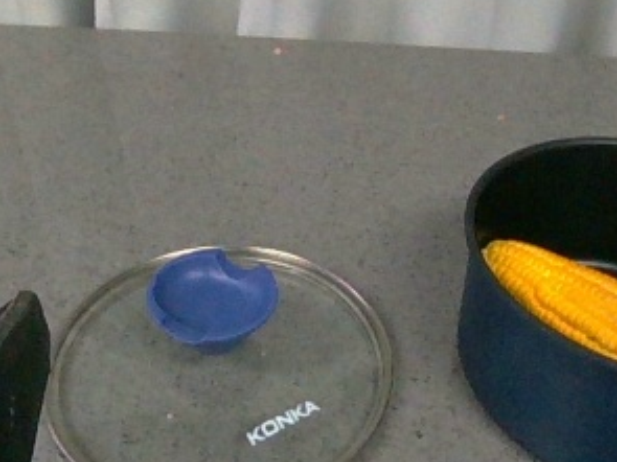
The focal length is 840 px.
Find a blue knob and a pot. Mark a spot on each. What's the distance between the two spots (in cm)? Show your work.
Blue knob: at (214, 297), depth ≈ 39.2 cm
Pot: at (615, 412), depth ≈ 32.5 cm
Offset across the image ≈ 16.7 cm
Depth offset = 39.2 - 32.5 = 6.7 cm
Straight-line distance = √(offset across the image² + depth offset²) = √(16.7² + 6.7²) = 18.0 cm
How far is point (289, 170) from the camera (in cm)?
56.7
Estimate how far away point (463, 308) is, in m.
0.401
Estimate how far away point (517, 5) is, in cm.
71.2
